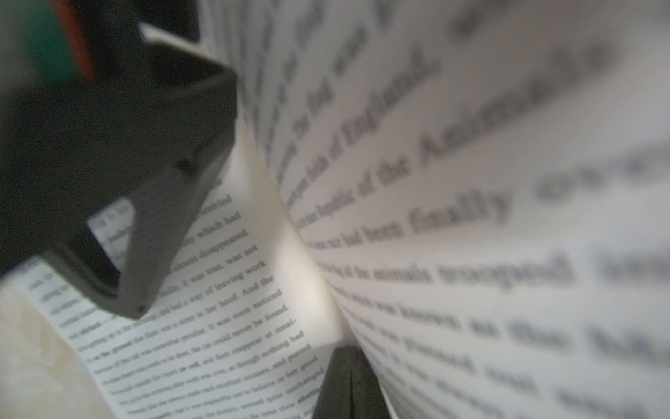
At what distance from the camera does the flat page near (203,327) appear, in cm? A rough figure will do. 10 cm.
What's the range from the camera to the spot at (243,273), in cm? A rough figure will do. 10 cm.
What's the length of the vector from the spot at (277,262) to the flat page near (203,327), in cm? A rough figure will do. 4 cm.
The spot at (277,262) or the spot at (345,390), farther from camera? The spot at (277,262).
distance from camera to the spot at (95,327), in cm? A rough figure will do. 10 cm.
